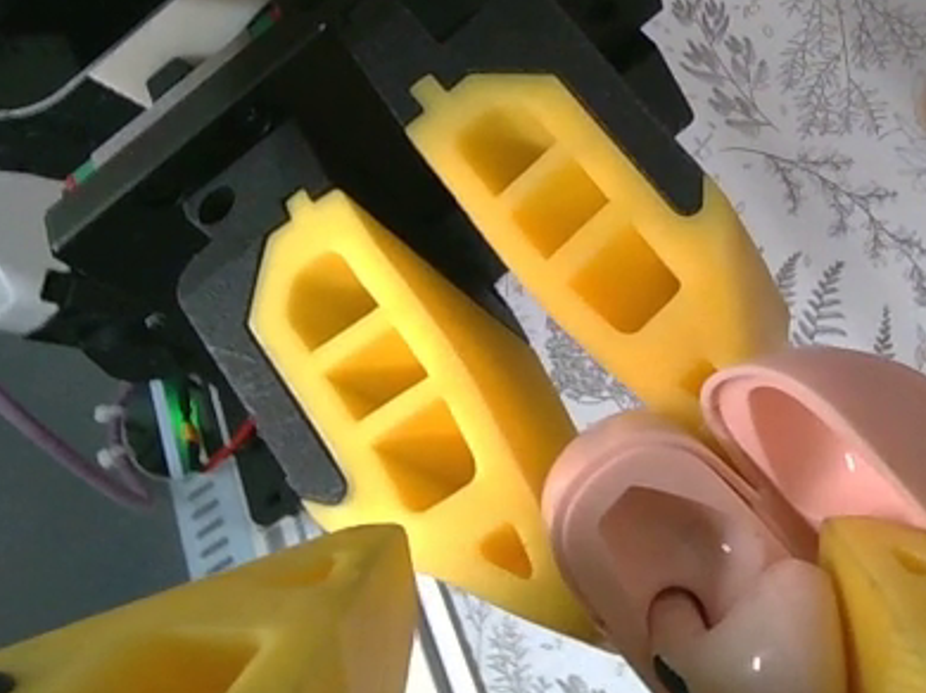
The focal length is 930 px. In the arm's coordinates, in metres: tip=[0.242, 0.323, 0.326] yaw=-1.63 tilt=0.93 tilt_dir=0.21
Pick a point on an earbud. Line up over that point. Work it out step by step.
Earbud: at (758, 672)
Where the gripper would land: (617, 563)
Gap right in the picture: about 0.014 m
Gap up in the picture: about -0.010 m
Picture right, in the arm's axes = (cos(yaw), sin(yaw)) = (cos(-1.63), sin(-1.63)) = (-0.059, -0.998)
Picture up, in the arm's axes = (-sin(yaw), cos(yaw)) = (0.998, -0.059)
Move = gap right * picture right + gap up * picture up = 0.014 * (-0.059, -0.998) + (-0.010) * (0.998, -0.059) = (-0.011, -0.013) m
Target = tip + move = (0.242, 0.323) + (-0.011, -0.013) = (0.231, 0.310) m
Length of the move = sqrt((-0.011)^2 + (-0.013)^2) = 0.017 m
Lined up before the move (within 0.02 m)? 0.017 < 0.02, so yes
